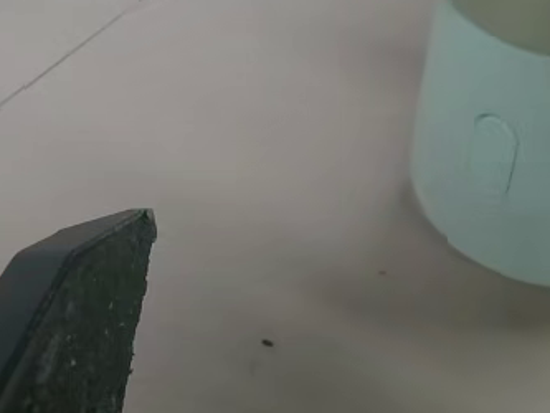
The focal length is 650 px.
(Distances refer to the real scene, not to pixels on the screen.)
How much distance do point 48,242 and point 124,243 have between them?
11mm

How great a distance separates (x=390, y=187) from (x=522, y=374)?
7.0 cm

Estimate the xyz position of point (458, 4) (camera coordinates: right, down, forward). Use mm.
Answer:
(40, -44, 138)

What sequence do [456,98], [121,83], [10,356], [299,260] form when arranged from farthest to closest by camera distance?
1. [121,83]
2. [299,260]
3. [456,98]
4. [10,356]

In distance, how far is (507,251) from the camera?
159mm

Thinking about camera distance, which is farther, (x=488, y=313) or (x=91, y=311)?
(x=488, y=313)

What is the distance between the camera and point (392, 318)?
0.167 meters

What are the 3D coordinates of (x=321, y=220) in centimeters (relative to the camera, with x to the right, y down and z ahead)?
(1.4, 0.4, 19.3)

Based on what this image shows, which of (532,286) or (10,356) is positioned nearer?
(10,356)

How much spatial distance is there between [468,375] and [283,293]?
53mm

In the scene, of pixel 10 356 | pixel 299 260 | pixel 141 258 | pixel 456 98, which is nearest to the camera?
pixel 10 356

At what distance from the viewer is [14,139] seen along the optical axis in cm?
24.8

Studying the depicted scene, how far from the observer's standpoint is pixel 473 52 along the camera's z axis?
0.138m

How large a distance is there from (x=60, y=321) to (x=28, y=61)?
23.7cm

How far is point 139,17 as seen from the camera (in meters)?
0.290

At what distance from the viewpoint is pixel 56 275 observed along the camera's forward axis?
0.074m

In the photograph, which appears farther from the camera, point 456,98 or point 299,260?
point 299,260

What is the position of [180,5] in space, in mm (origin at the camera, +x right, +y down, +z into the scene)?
(-41, -89, 291)

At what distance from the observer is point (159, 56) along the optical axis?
0.268 metres

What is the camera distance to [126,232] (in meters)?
0.094

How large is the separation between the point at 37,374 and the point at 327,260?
124 mm

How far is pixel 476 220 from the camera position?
0.527 feet

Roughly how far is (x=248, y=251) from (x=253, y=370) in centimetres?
3.8
